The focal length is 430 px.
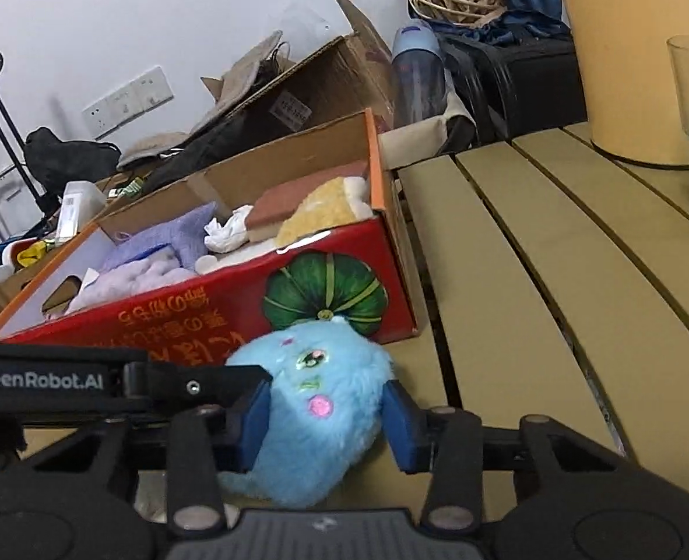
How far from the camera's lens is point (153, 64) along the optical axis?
0.857m

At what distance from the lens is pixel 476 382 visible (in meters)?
0.177

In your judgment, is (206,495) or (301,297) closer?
(206,495)

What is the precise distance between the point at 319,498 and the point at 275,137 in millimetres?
532

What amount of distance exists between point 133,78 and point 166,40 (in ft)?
0.417

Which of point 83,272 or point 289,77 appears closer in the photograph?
point 83,272

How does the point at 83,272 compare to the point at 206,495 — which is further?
the point at 83,272

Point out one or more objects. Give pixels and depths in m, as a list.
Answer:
- slatted table (587,288): 0.195 m

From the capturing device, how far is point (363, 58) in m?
0.528

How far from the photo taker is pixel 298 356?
158 mm

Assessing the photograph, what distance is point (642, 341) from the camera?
0.156 meters

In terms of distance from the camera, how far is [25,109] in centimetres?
88.1

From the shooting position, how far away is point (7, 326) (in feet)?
0.925

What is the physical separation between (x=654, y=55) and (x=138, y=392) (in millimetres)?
346

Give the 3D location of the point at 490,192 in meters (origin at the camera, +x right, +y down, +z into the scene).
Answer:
(0.111, -0.067, 0.311)

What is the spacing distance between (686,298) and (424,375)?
0.453ft

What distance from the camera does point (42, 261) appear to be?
432 mm

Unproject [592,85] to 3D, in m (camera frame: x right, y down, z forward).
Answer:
(0.199, -0.155, 0.281)
